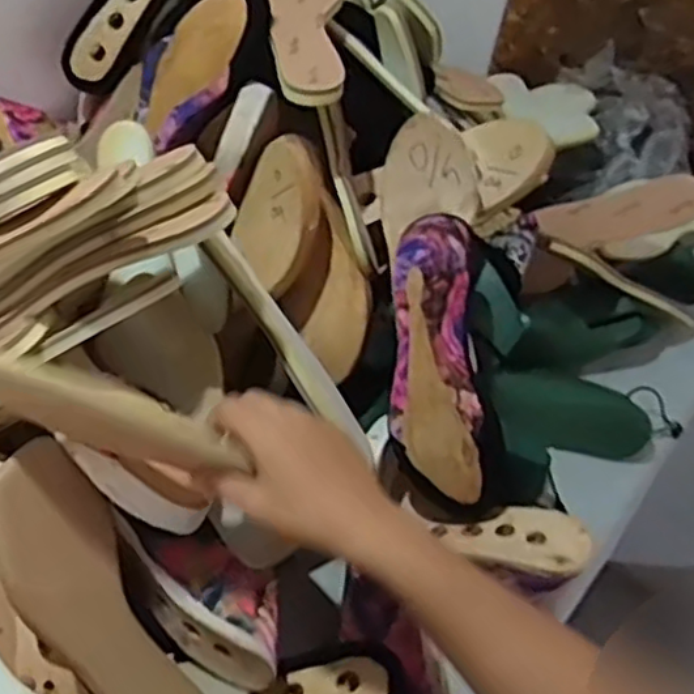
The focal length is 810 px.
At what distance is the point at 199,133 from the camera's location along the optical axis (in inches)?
28.38

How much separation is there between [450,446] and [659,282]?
412 mm

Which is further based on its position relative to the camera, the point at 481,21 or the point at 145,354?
the point at 481,21

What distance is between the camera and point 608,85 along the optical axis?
0.98m

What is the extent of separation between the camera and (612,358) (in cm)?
84.9

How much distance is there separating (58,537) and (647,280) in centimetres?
69.3

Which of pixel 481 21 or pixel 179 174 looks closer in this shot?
pixel 179 174

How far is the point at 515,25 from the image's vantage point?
109.0 cm

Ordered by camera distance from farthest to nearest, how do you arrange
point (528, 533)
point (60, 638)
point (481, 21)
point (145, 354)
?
1. point (481, 21)
2. point (528, 533)
3. point (145, 354)
4. point (60, 638)

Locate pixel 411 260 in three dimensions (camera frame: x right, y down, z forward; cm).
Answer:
(4.7, -6.4, 61.8)

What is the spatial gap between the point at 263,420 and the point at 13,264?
0.19 metres

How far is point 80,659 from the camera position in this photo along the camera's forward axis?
503 millimetres

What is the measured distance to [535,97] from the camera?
1.05 m

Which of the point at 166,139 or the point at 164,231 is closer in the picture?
the point at 164,231

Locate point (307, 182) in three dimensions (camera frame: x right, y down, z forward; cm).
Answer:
(-3.3, -13.2, 65.8)

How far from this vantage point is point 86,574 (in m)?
0.52

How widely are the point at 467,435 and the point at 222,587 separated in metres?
0.22

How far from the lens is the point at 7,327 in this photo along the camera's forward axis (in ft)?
1.70

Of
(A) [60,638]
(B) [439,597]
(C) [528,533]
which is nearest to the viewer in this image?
(B) [439,597]

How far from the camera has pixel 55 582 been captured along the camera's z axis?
0.50 meters

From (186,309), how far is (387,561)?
28.9 cm

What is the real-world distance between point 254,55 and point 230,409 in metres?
0.37

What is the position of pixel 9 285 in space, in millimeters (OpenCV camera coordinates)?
(-220, -40, 514)
